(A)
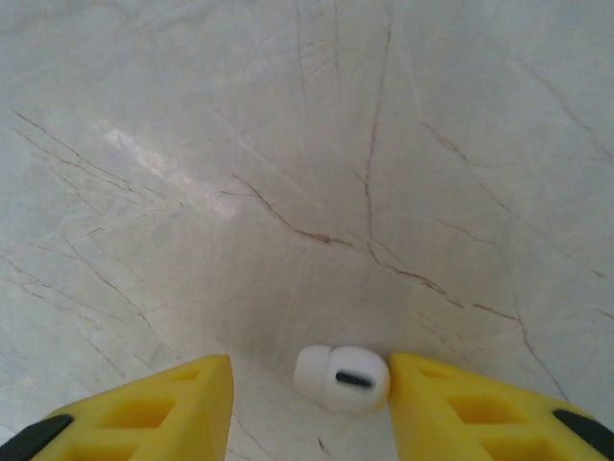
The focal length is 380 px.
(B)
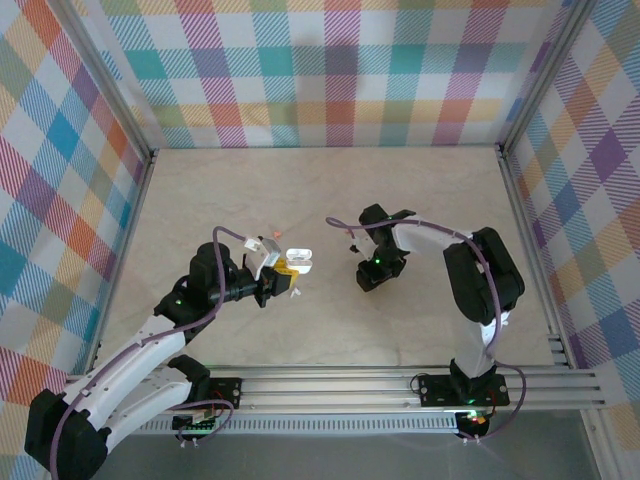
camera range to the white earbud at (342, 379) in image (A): 84 mm
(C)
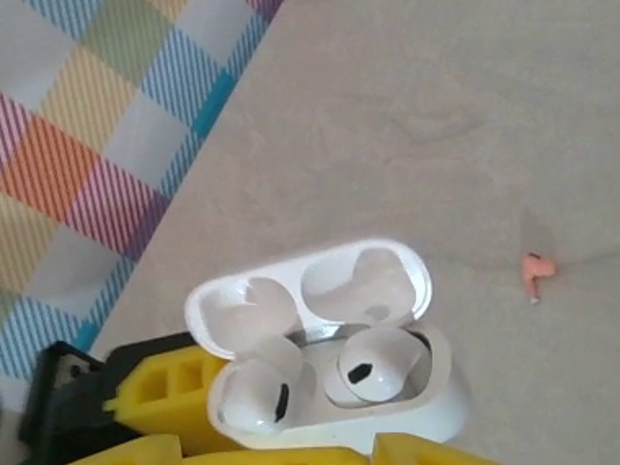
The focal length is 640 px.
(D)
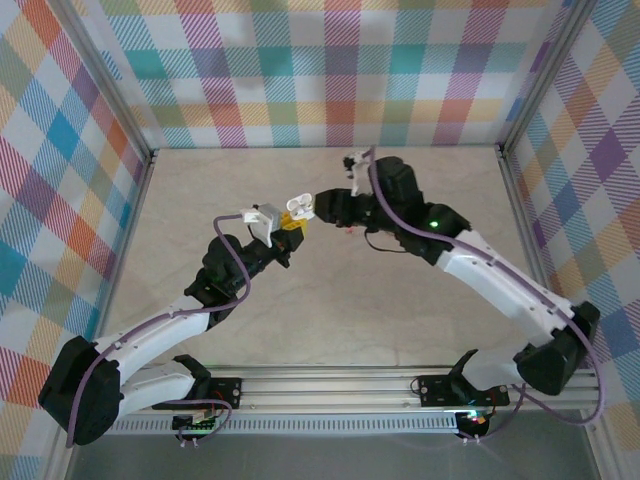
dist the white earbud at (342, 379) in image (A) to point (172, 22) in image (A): 81 mm
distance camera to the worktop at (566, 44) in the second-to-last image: 501 mm
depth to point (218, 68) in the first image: 72 mm
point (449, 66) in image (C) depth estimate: 560 mm
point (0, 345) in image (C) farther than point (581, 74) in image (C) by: 185 mm
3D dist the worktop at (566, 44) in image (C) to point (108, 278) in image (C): 535 mm
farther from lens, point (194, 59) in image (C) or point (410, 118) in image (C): point (194, 59) in image (C)
